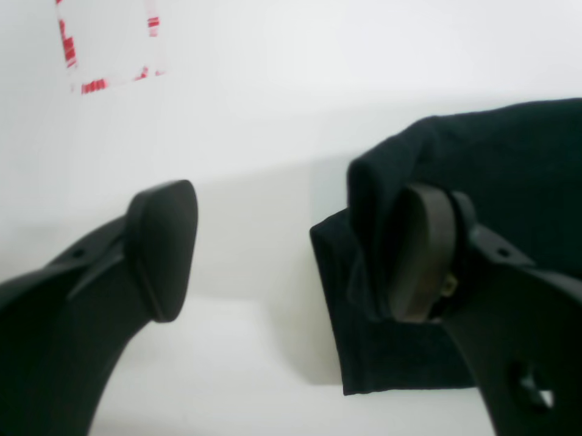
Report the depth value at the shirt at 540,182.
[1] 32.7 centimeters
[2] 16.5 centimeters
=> [2]
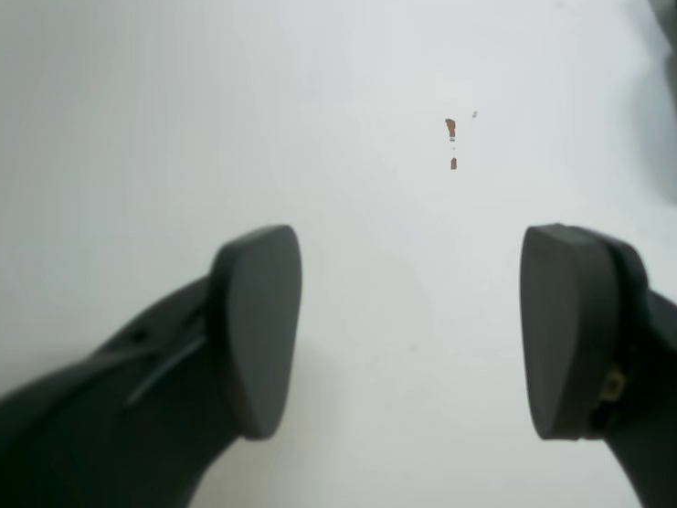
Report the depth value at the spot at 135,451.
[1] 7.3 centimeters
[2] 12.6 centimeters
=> [1]
